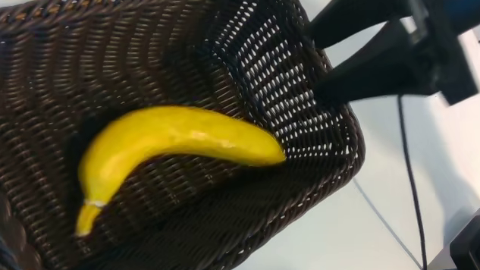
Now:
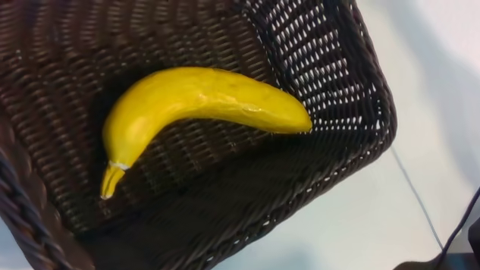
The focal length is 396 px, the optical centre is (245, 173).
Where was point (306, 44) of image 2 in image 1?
[274, 78]
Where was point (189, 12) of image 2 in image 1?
[161, 55]
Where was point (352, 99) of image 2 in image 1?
[322, 127]
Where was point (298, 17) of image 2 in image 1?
[265, 54]
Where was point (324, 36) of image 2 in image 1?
[291, 70]
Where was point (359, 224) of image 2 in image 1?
[340, 246]
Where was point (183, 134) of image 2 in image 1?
[160, 170]
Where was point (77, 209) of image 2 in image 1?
[57, 249]
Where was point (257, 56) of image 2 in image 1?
[229, 92]
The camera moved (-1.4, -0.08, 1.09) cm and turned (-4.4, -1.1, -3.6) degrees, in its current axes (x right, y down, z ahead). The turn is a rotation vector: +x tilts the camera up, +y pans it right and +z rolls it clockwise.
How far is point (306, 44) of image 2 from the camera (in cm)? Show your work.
In image 1: (274, 78)
Lens distortion: small
Without the rotation = (274, 78) rotated by (4.4, 1.1, 3.6) degrees = (289, 47)
Parallax in x = 289 - 306 = -17 px
Pixels from centre = 289 - 245 = 44 px
Depth = (focal length * move right - pixels from centre * move ahead) / parallax = (396 * (-1.4) - 44 * 1.09) / (-17) = (-554.4 - 47.96) / (-17) = -602.36 / (-17) = 35.4 cm
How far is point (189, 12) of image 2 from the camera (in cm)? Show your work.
In image 1: (161, 55)
Lens distortion: small
Without the rotation = (161, 55) rotated by (4.4, 1.1, 3.6) degrees = (175, 17)
Parallax in x = 175 - 189 = -14 px
Pixels from centre = 175 - 245 = -70 px
Depth = (focal length * move right - pixels from centre * move ahead) / parallax = (396 * (-1.4) - (-70) * 1.09) / (-14) = (-554.4 - (-76.3)) / (-14) = -478.1 / (-14) = 34.1 cm
